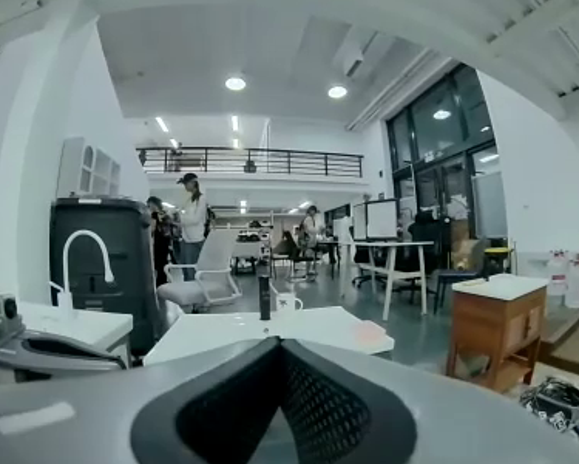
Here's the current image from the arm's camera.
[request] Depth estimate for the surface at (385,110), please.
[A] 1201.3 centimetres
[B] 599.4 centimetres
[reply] [B]
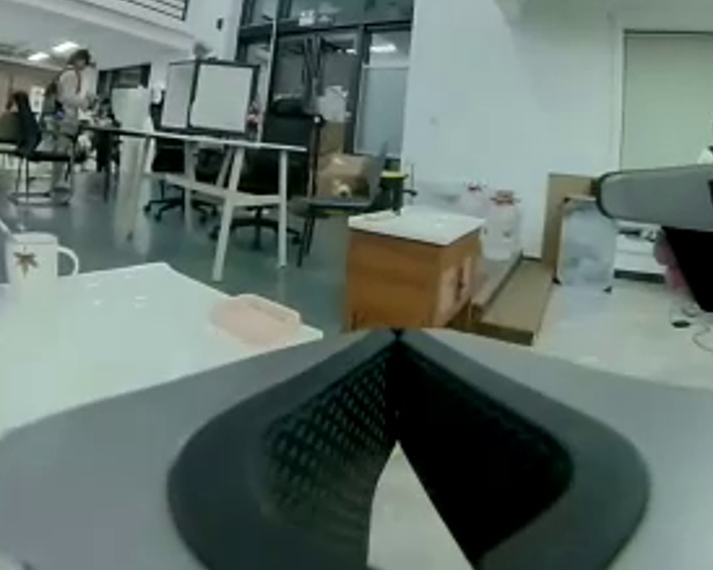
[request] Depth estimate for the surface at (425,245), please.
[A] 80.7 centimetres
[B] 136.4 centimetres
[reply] [B]
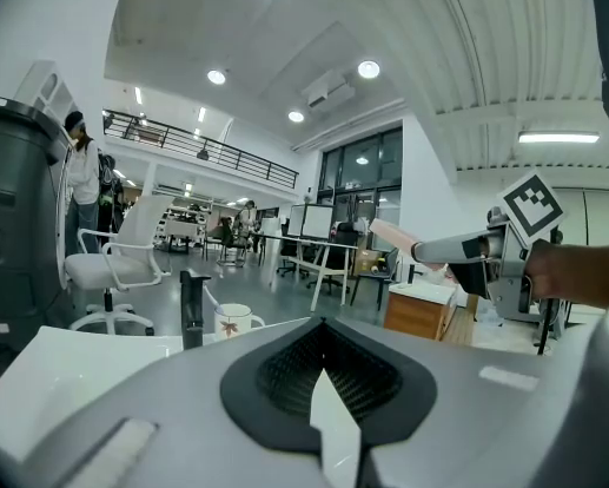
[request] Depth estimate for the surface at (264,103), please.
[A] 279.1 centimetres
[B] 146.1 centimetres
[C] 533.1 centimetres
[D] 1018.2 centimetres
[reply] [C]
